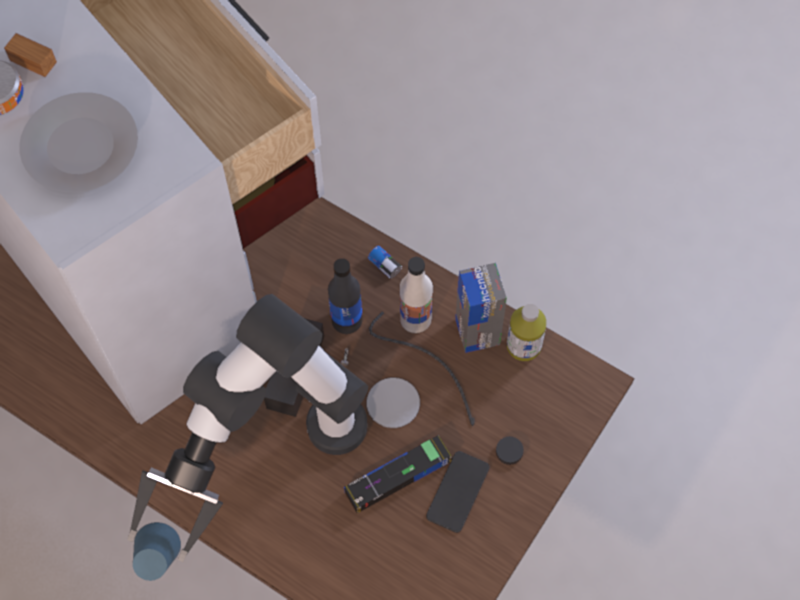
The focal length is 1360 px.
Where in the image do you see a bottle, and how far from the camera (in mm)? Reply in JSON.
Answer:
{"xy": [415, 297], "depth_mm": 2478}

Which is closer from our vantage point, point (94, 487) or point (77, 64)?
point (77, 64)

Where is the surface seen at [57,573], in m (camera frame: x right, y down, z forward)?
(-0.810, 0.647, 3.208)

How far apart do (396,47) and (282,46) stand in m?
0.324

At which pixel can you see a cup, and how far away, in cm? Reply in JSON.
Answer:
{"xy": [155, 550], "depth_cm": 207.9}

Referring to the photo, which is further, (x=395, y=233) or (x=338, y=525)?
(x=395, y=233)

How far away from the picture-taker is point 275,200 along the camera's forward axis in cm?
227.1

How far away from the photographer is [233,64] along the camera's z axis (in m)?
2.296

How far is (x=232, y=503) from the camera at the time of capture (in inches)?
97.05

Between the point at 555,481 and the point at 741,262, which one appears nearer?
the point at 555,481

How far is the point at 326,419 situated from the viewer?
7.900ft

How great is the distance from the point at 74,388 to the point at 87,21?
746mm

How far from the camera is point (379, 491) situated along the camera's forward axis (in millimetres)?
2438

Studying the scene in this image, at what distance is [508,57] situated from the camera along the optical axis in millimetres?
3841

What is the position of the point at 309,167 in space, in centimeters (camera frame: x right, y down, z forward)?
(-15.1, -22.1, 226.3)

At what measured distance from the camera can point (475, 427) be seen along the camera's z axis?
2.526 metres

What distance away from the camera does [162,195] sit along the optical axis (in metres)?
2.011

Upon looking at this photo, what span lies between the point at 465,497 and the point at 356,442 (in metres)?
0.222

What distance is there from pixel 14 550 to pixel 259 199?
143.3 centimetres
